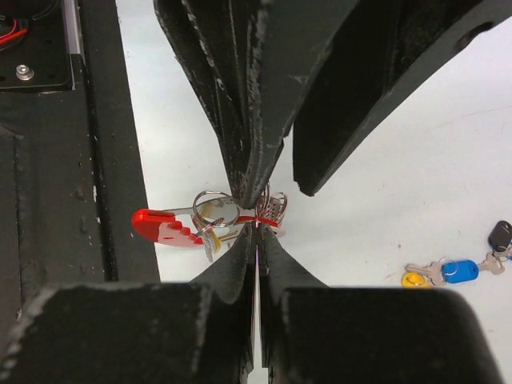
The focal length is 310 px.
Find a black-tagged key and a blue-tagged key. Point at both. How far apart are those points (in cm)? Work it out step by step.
Black-tagged key: pixel (500, 238), depth ~ 36.9 cm
Blue-tagged key: pixel (461, 271), depth ~ 34.1 cm
Gap in the image plane ~ 7.4 cm
Depth gap = 36.9 - 34.1 = 2.8 cm
Total distance = sqrt(gap in the image plane**2 + depth gap**2) = sqrt(7.4**2 + 2.8**2) = 7.9 cm
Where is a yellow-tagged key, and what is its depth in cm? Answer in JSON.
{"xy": [411, 280], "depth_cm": 32.2}
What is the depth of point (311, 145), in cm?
12.0
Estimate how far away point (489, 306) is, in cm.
34.3
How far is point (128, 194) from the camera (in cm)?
29.2
